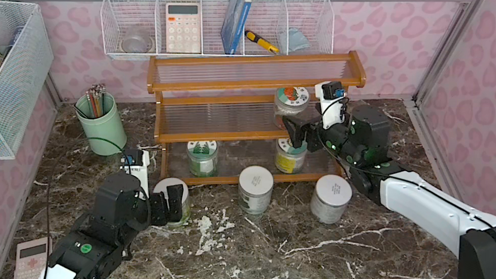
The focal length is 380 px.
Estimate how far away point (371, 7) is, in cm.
102.8
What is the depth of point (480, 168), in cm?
100.6
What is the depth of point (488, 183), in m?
0.98
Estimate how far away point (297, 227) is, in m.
0.95
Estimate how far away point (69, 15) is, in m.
1.04
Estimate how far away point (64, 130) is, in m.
1.16
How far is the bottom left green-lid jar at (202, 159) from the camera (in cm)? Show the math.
True span ≈ 10.6 cm
Edge pixels: (202, 140), (202, 178)
Span in the image = 178 - 140 = 38 px
Distance from the camera = focal length · true span / span in the image = 380 · 10.6 / 38 = 106.0 cm
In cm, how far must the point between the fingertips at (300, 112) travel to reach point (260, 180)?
19.1
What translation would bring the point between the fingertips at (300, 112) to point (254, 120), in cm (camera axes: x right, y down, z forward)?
-8.2, 1.2, 25.6
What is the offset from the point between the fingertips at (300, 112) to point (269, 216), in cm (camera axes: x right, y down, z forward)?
-5.7, 26.1, 9.8
